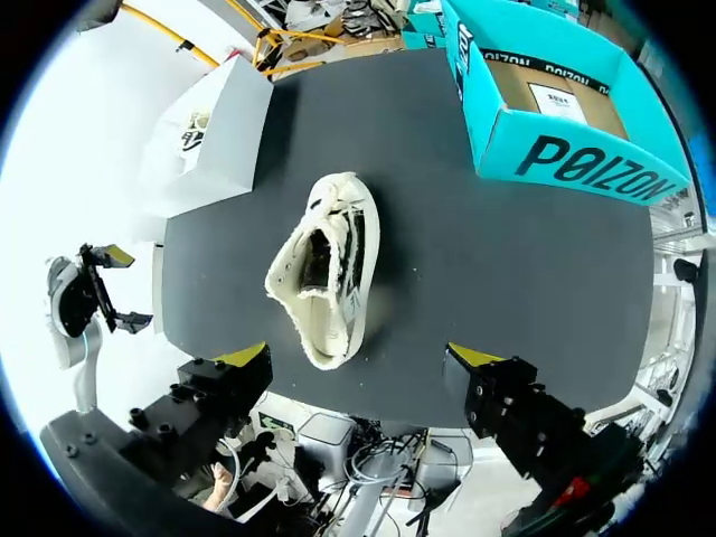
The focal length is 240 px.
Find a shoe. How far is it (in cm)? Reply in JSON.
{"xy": [319, 276], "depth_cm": 27.8}
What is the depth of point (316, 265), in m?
0.290
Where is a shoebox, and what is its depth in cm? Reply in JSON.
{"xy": [520, 139], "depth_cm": 16.8}
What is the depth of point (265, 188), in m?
0.394
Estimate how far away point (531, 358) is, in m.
0.248
